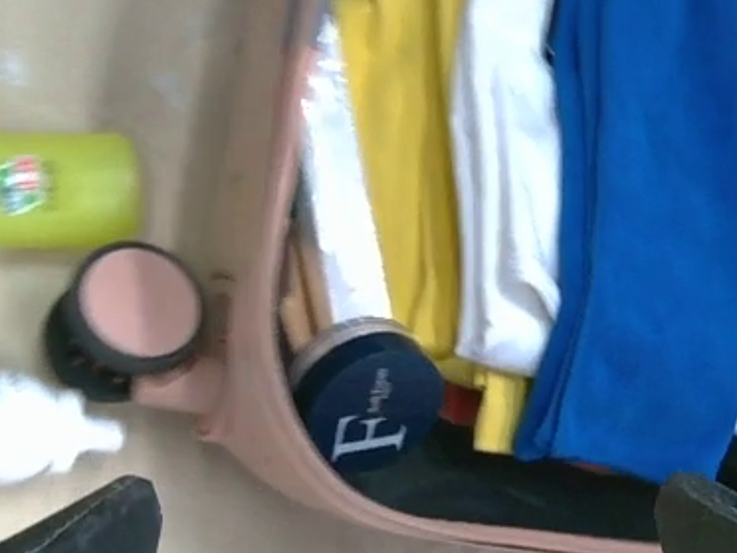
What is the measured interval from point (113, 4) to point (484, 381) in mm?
241

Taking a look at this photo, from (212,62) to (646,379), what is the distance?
0.845 feet

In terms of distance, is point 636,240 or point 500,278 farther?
point 636,240

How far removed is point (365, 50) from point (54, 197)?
16.2 centimetres

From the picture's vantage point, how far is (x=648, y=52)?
1.403 ft

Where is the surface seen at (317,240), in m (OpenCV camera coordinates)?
(-0.021, -0.015, 0.380)

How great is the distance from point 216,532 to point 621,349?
0.670 feet

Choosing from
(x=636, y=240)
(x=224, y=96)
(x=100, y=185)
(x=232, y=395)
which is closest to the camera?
(x=232, y=395)

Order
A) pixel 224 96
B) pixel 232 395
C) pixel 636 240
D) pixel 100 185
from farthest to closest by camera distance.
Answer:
pixel 224 96, pixel 636 240, pixel 100 185, pixel 232 395

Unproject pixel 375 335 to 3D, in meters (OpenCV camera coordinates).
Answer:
(0.003, 0.025, 0.353)

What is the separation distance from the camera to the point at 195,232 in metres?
0.414

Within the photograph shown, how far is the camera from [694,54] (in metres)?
0.446

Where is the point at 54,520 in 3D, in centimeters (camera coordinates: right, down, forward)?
(-4.1, 3.2, 11.2)

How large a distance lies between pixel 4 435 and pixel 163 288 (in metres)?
0.080

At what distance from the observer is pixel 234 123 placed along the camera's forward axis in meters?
0.398

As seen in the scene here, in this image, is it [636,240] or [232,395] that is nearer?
[232,395]

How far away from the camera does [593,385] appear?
1.229 ft

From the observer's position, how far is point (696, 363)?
41.0cm

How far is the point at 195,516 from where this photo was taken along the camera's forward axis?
15.52 inches

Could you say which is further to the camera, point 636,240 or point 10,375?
point 636,240

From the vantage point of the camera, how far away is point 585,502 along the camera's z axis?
1.339 ft

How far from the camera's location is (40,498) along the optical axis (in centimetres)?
36.2
